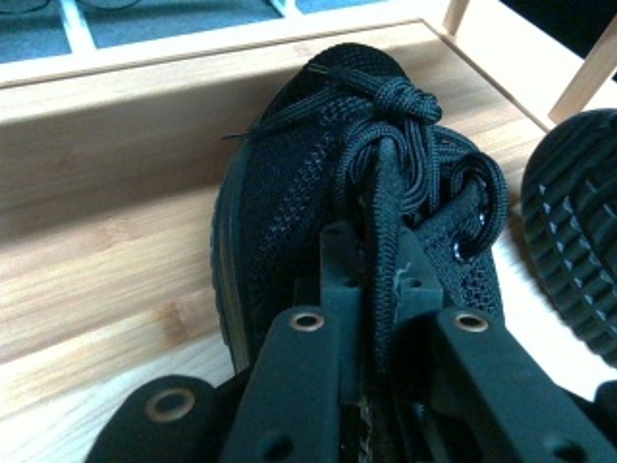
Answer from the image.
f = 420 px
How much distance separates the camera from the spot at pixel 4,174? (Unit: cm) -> 23.4
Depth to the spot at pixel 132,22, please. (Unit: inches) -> 56.0
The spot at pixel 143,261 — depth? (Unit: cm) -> 21.3
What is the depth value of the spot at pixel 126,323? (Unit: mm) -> 190
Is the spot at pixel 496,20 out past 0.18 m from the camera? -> yes
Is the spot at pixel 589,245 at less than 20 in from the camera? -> yes
